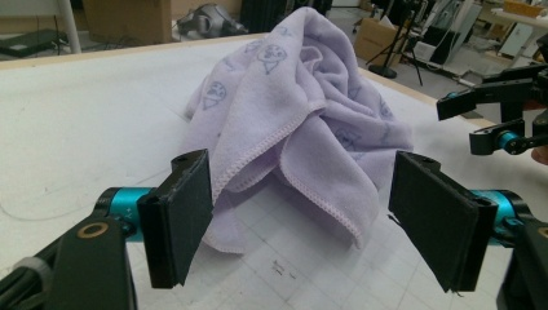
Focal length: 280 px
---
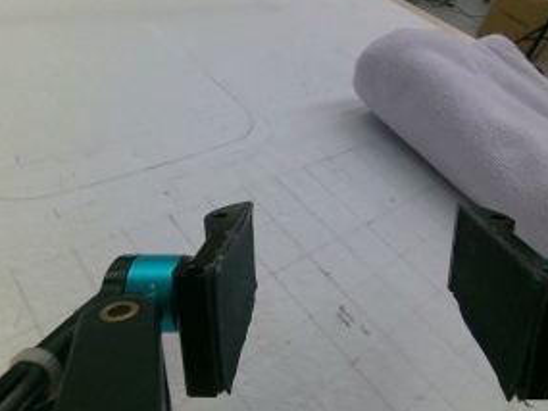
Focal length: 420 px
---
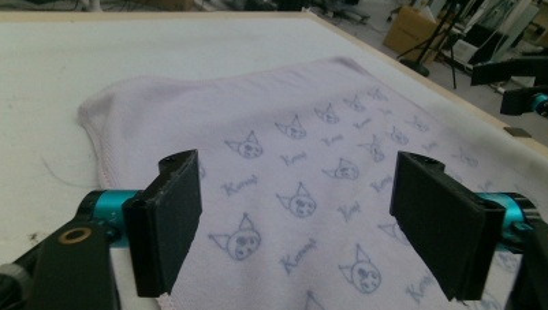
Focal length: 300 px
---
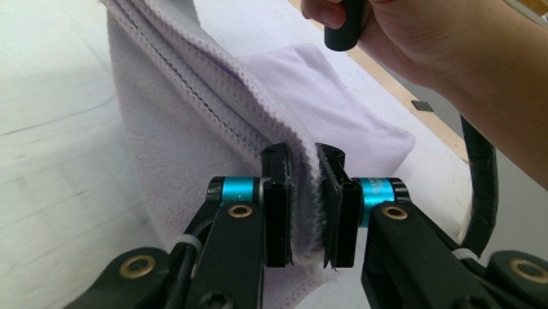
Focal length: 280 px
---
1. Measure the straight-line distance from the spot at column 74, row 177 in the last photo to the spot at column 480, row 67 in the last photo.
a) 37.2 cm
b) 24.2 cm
b
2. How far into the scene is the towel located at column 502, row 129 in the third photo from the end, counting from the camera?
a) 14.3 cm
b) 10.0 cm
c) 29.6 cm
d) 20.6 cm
d
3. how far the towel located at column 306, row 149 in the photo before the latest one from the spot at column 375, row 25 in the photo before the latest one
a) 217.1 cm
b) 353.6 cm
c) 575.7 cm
b
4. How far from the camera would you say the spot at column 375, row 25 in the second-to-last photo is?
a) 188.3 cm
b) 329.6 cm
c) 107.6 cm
b
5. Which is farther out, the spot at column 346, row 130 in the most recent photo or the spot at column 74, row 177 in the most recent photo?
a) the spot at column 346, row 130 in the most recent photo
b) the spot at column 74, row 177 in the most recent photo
a
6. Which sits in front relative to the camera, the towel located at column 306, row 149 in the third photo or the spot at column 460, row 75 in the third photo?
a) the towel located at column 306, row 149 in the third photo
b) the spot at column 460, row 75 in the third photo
a
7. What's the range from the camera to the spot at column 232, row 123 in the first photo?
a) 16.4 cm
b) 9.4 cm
a
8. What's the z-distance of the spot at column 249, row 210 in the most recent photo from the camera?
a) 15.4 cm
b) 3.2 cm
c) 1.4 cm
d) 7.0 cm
d
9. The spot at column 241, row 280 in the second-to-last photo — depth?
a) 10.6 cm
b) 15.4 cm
b
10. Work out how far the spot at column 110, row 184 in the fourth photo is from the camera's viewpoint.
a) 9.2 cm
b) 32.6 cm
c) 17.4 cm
c
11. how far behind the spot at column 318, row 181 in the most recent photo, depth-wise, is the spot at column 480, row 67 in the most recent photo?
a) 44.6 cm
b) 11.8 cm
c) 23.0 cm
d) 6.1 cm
d
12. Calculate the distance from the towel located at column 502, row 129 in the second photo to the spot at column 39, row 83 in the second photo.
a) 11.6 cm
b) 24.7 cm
b
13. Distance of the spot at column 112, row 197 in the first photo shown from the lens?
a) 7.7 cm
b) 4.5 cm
a
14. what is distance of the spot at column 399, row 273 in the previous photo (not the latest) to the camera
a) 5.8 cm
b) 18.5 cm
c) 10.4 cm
b
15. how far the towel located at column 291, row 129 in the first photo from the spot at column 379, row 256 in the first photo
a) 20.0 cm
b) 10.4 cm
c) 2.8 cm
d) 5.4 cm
b
